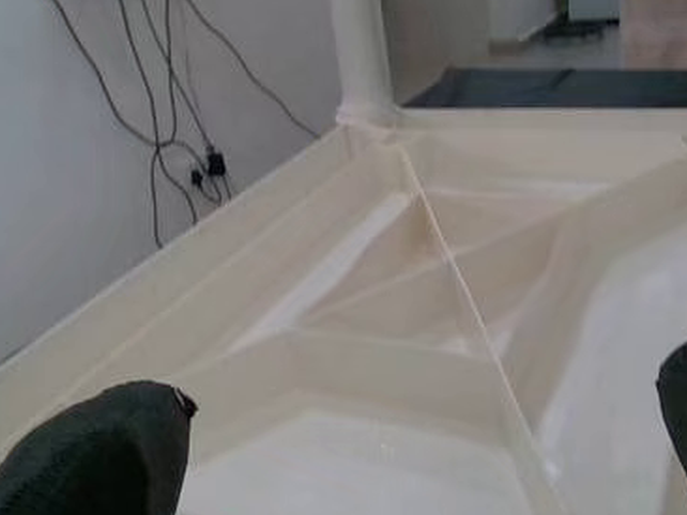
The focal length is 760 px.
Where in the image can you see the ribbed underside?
[481,316]

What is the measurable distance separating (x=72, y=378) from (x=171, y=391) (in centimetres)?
27.0

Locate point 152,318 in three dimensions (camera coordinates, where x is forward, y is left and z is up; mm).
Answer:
(372, 92, -30)

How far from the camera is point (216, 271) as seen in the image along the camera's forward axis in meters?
0.408

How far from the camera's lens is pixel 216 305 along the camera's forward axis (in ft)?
1.285

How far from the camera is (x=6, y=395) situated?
345mm

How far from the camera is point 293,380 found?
32.5 centimetres

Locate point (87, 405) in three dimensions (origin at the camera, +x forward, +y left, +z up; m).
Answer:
(0.088, 0.030, -0.017)

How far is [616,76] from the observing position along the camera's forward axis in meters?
0.777

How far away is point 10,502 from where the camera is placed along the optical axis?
0.228 feet

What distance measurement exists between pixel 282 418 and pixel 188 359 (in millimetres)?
71

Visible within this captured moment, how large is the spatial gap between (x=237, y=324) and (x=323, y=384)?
91mm

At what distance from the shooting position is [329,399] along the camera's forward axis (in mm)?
315

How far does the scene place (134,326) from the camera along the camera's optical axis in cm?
36.4
